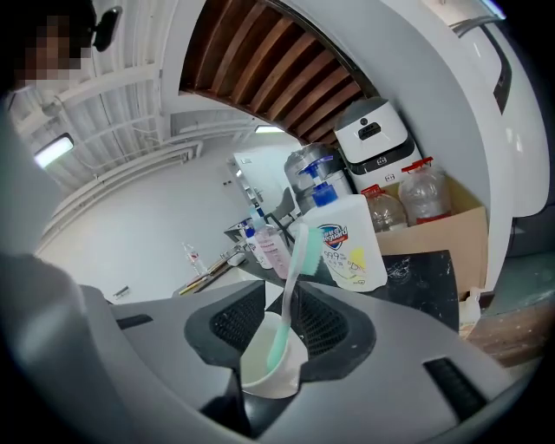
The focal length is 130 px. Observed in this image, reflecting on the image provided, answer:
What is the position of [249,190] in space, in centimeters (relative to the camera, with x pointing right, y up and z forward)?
(-63.8, 59.6, 275.3)

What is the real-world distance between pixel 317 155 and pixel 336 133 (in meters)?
0.323

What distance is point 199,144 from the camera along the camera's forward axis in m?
1.924

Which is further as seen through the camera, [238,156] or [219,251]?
[238,156]

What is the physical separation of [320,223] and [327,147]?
1.527 m

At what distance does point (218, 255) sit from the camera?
7.173ft

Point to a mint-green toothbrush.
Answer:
(290, 285)

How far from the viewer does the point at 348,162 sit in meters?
0.980

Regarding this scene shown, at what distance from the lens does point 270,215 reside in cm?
142.1

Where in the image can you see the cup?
(290, 371)

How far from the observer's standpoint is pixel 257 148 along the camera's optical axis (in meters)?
3.155

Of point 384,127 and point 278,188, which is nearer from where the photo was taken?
point 384,127

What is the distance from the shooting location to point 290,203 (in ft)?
4.921

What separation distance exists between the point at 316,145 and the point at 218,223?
2.044 meters

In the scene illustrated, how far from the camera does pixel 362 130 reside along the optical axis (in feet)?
2.361

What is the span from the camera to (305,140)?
2.088 meters

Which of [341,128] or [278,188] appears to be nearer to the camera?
[341,128]

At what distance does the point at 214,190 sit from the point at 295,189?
169.8cm

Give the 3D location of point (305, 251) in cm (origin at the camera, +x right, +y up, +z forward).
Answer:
(2.1, -2.6, 9.8)
